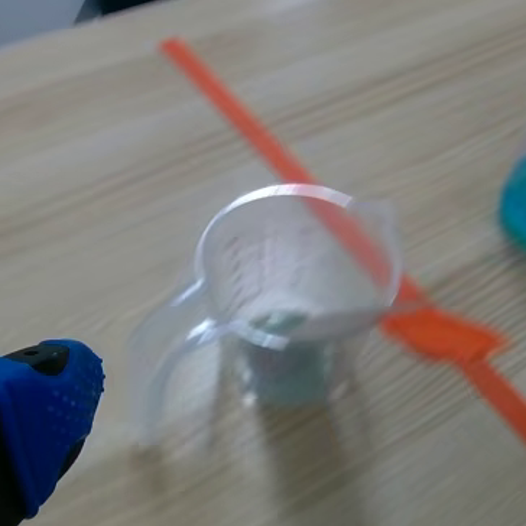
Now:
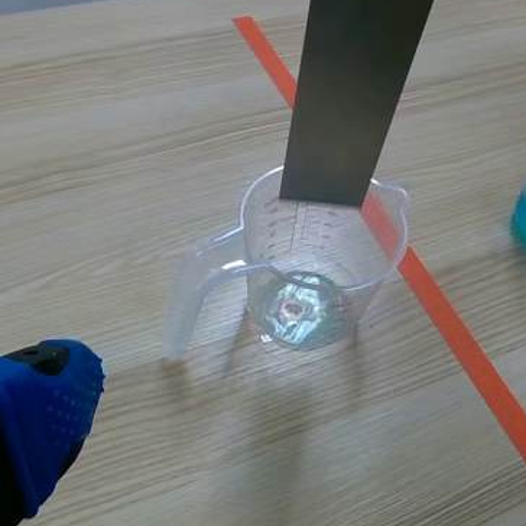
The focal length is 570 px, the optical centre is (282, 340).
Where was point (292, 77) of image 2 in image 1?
[233, 95]
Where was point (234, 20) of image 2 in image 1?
[162, 44]
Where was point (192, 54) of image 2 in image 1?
[119, 86]
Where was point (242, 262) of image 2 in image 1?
[208, 323]
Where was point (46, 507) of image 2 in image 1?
out of view
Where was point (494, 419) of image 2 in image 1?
out of view
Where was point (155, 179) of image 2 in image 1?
[96, 233]
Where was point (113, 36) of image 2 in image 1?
[28, 80]
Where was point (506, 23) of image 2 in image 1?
[449, 6]
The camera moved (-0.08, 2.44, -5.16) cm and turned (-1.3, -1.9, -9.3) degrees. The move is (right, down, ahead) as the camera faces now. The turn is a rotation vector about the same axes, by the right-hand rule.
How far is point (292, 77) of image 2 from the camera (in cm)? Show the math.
Same point in image 1: (233, 95)
Lens distortion: small
Corrected for the turn = (233, 95) rotated by (1.3, 1.9, 9.3) degrees = (293, 77)
Parallax in x = 293 - 292 = 1 px, too small to triangulate
Depth by eye ≈ 51.1 cm
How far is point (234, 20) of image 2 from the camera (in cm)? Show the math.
Same point in image 1: (162, 44)
Lens distortion: small
Corrected for the turn = (162, 44) rotated by (1.3, 1.9, 9.3) degrees = (231, 15)
Parallax in y = 15 - 20 = -5 px, too small to triangulate
Depth by eye ≈ 54.7 cm
